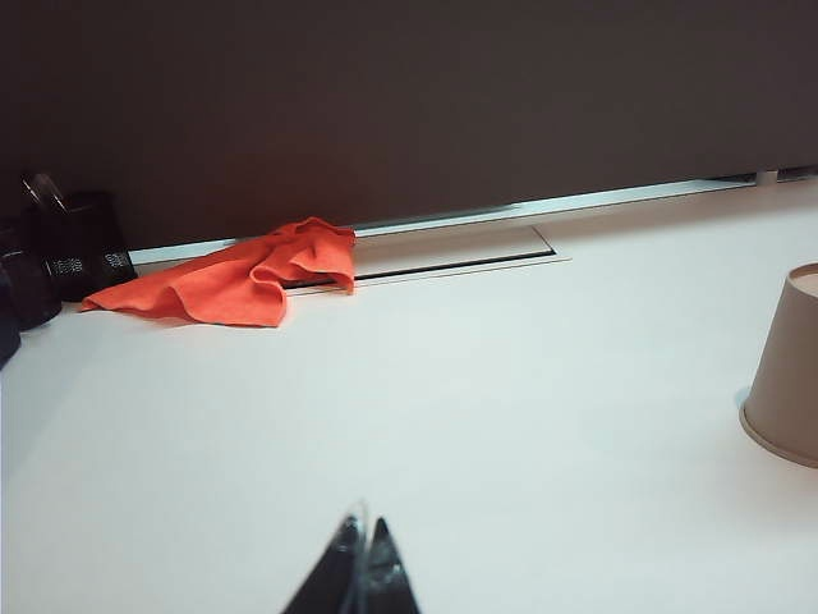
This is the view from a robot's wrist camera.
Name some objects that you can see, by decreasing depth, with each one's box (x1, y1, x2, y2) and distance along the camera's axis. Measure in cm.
- black mesh pen holder: [27, 192, 137, 302], 60.2 cm
- orange cloth: [81, 217, 355, 326], 58.9 cm
- brown paper cup: [740, 264, 818, 468], 31.8 cm

